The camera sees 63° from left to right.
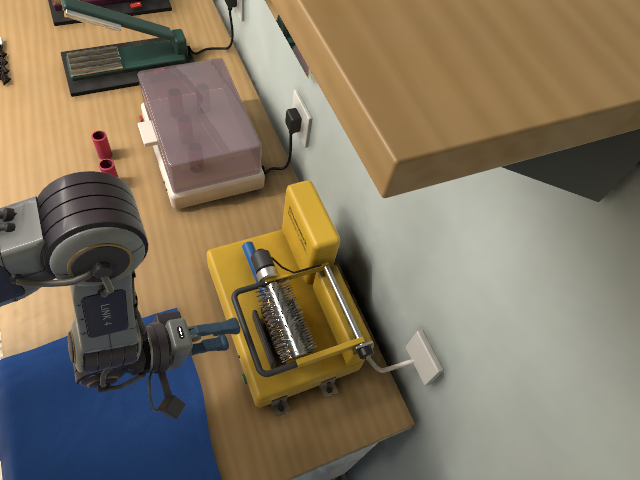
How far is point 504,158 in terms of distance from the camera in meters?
0.234

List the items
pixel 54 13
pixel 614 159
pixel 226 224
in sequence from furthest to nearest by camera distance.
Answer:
pixel 54 13
pixel 226 224
pixel 614 159

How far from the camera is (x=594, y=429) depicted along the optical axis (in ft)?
1.648

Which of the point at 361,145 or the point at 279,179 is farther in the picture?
the point at 279,179

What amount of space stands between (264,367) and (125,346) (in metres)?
0.298

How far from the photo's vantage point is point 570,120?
9.02 inches

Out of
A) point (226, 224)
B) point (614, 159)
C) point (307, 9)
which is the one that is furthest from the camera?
point (226, 224)

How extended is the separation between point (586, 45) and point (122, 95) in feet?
3.815

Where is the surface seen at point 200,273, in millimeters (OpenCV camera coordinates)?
(-232, 65, 1002)

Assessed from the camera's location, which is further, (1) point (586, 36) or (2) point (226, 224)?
(2) point (226, 224)

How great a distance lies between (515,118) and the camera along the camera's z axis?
0.734 feet

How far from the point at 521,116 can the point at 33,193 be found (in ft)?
3.497

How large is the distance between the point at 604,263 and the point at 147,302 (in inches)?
30.35

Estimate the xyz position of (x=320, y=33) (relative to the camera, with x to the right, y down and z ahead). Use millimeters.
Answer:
(0, -95, 239)

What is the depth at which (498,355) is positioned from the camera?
62.2cm

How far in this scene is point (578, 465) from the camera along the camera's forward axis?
21.22 inches

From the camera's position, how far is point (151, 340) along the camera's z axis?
69.5 centimetres

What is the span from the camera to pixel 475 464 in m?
0.753

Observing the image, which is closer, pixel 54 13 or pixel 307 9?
pixel 307 9

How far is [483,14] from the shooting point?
0.860 ft

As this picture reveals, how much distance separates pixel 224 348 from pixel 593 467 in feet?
1.668

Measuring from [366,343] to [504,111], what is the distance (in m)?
0.621

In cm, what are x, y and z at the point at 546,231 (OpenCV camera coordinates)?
(21.5, -0.8, 49.1)
